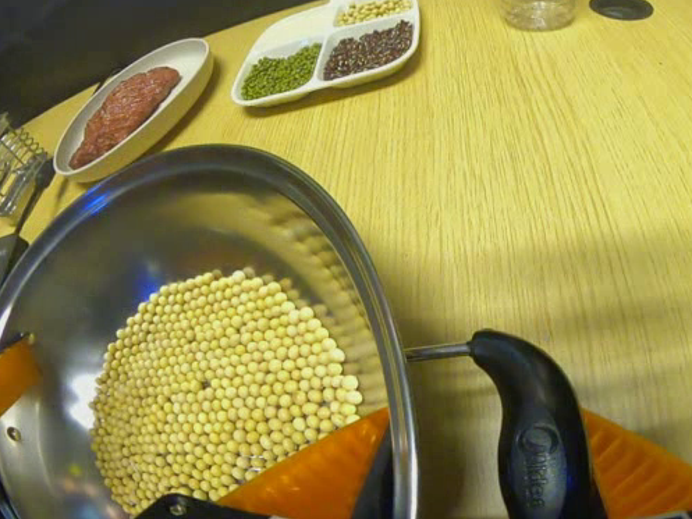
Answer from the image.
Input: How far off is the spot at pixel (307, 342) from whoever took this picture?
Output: That's 19.6 cm.
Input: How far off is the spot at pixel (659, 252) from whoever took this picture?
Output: That's 16.1 cm.
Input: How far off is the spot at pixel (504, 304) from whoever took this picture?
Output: That's 18.0 cm.
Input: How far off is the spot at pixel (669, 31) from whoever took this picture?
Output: That's 22.8 cm.
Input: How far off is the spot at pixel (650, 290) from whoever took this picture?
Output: That's 15.5 cm.
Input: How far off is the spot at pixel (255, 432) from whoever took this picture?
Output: That's 18.0 cm.
